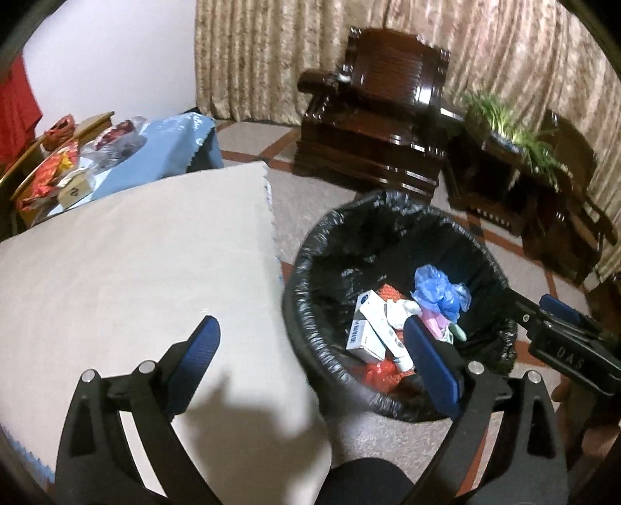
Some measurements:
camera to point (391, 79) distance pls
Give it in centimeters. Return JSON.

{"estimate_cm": 123.4}

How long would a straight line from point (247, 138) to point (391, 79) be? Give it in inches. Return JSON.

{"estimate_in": 47.3}

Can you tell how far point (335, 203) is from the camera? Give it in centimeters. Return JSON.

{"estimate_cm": 122.3}

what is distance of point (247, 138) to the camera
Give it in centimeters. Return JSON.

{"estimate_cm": 172.7}

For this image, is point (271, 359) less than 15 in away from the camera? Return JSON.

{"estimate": true}

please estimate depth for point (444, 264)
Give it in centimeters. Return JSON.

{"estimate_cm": 37.5}

